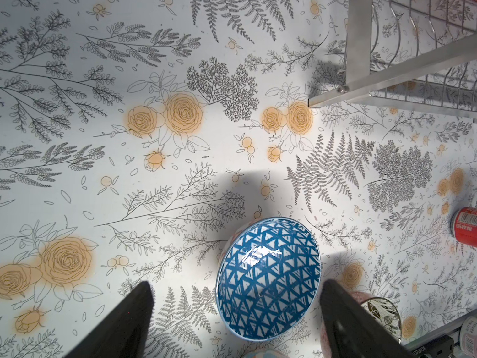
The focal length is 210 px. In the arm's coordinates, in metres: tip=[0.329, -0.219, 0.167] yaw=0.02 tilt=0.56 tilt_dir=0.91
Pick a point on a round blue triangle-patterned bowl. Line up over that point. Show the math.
Round blue triangle-patterned bowl: at (270, 269)
Spot straight below the gripper: (185, 213)
Error right in the image ≈ 0.100 m
Error up in the image ≈ -0.071 m
Image right, in the arm's axes = (cos(yaw), sin(yaw)) = (cos(0.02), sin(0.02)) = (1.000, 0.020)
Image up, in the arm's axes = (-sin(yaw), cos(yaw)) = (-0.020, 1.000)
Move = error right × image right + error up × image up = 0.100 × (1.000, 0.020) + (-0.071) × (-0.020, 1.000) = (0.101, -0.069) m
New position = tip + move = (0.329, -0.219) + (0.101, -0.069) = (0.430, -0.288) m
Length of the move = √(0.101² + (-0.069)²) = 0.122 m
Lined up before the move (within 0.02 m)? 0.122 ≥ 0.02, so no
